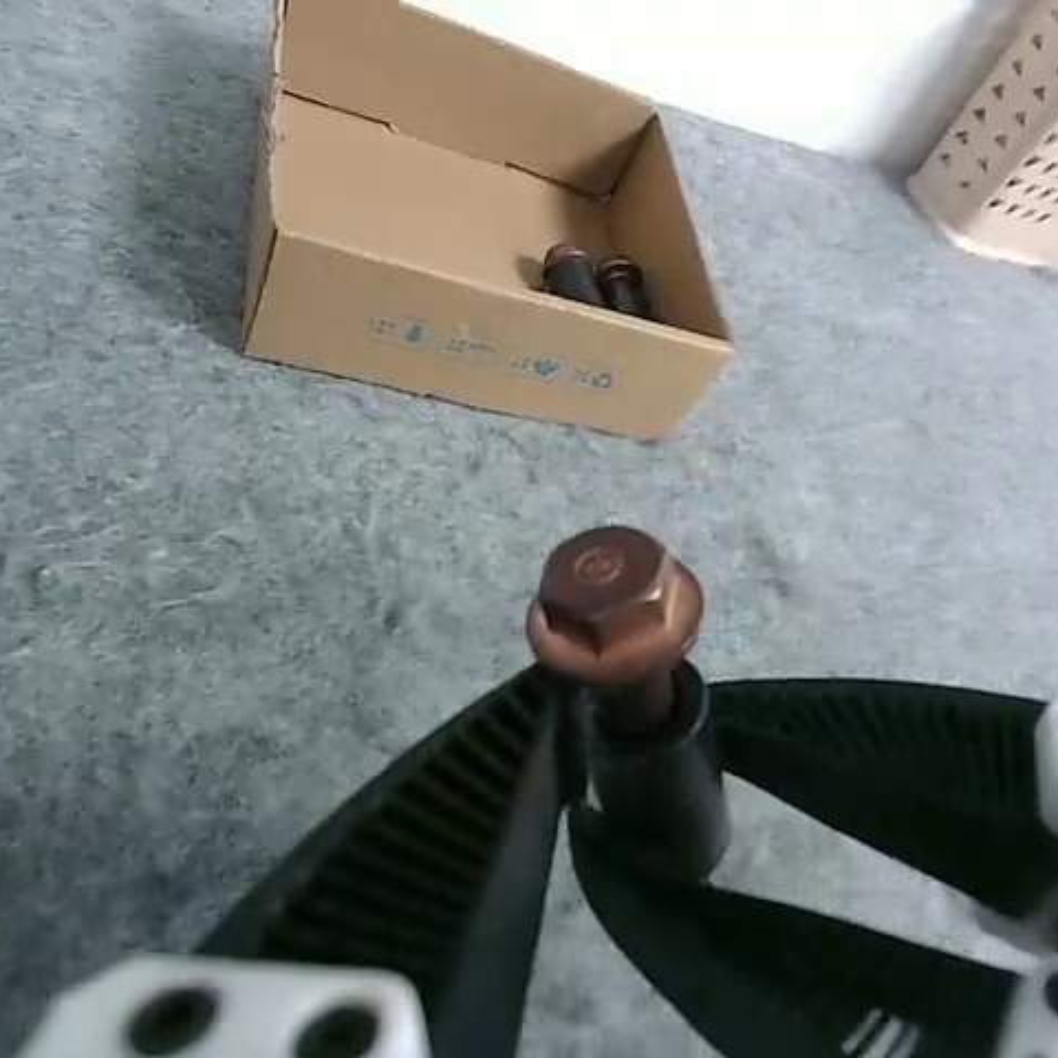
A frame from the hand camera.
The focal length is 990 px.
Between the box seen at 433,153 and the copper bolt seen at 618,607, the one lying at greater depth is the box.
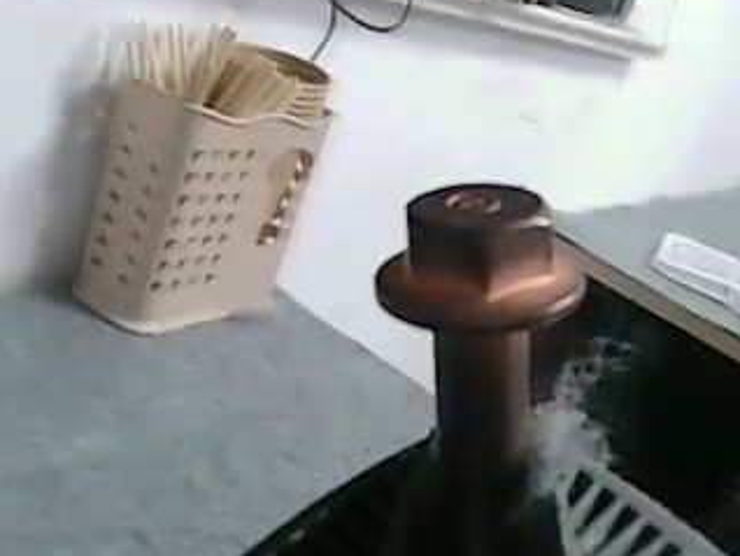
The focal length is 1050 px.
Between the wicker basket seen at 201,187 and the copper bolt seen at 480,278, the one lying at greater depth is the wicker basket.
